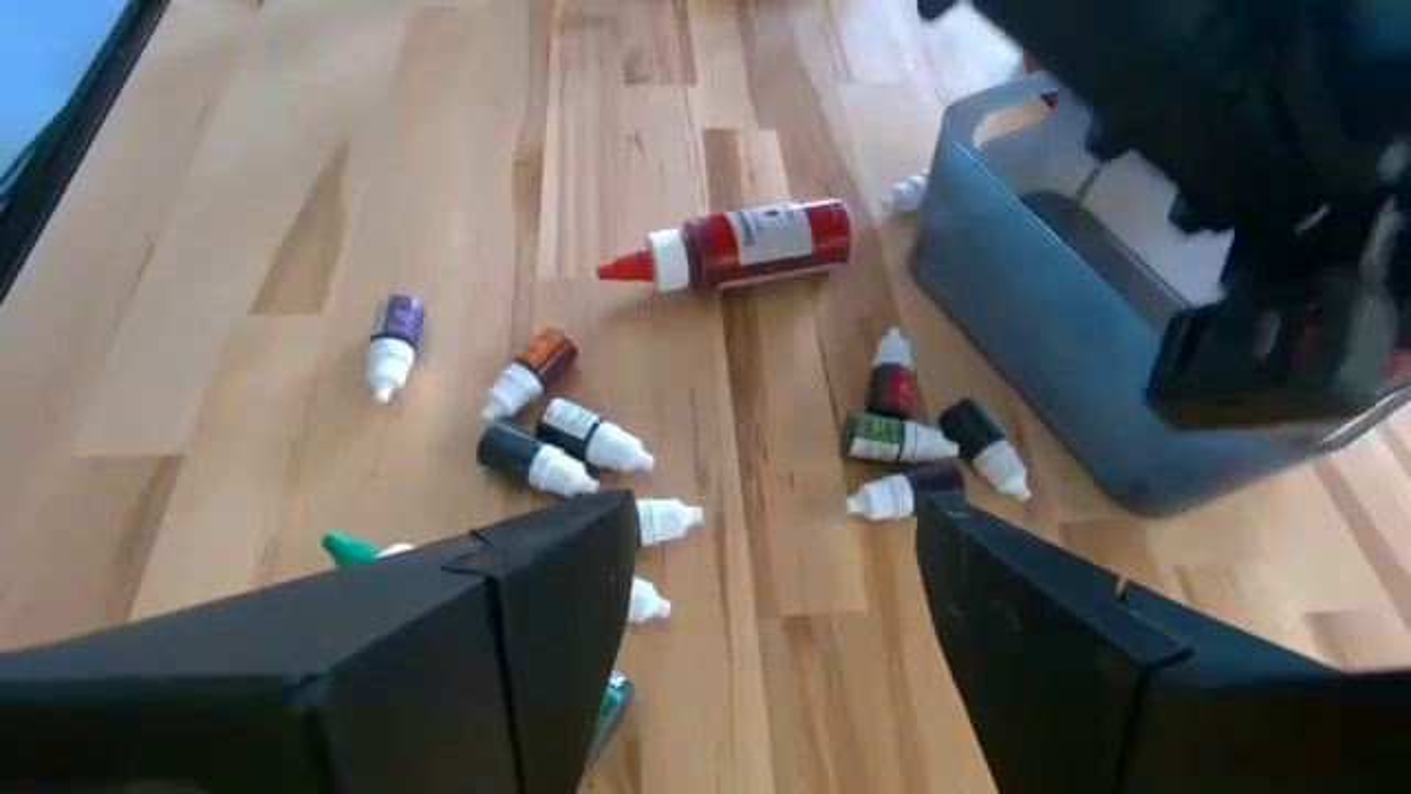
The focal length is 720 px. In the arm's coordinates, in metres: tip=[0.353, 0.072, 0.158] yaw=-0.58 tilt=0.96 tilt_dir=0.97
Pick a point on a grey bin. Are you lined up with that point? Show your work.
Grey bin: pixel (1103, 331)
Where the gripper would land, going straight down: (731, 721)
Offset right in the image ≈ 0.139 m
Offset up in the image ≈ 0.127 m
Image right, in the arm's axes = (cos(yaw), sin(yaw)) = (cos(-0.58), sin(-0.58)) = (0.836, -0.548)
Image up, in the arm's axes = (-sin(yaw), cos(yaw)) = (0.548, 0.836)
Move = offset right × image right + offset up × image up = 0.139 × (0.836, -0.548) + 0.127 × (0.548, 0.836) = (0.186, 0.030) m
New position = tip + move = (0.353, 0.072) + (0.186, 0.030) = (0.539, 0.102) m
Length of the move = √(0.186² + 0.030²) = 0.188 m
Lined up (within 0.02 m)? 0.188 ≥ 0.02, so no
